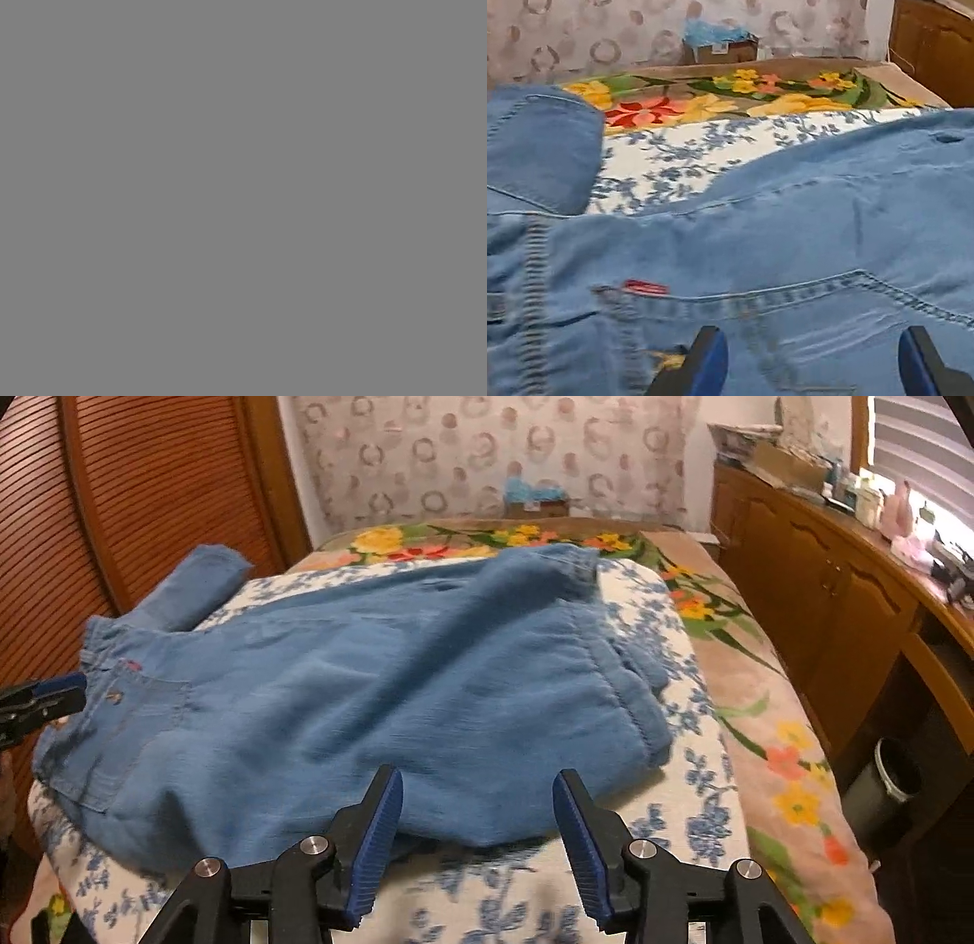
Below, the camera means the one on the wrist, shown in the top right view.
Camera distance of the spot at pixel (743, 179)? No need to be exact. roughly 301mm
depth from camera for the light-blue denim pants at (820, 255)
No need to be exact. roughly 220mm
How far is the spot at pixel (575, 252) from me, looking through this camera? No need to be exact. roughly 189mm
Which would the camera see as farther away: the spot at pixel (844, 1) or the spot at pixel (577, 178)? the spot at pixel (844, 1)
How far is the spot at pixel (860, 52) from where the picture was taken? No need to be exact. roughly 2157mm
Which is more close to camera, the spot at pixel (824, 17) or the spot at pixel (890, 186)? the spot at pixel (890, 186)
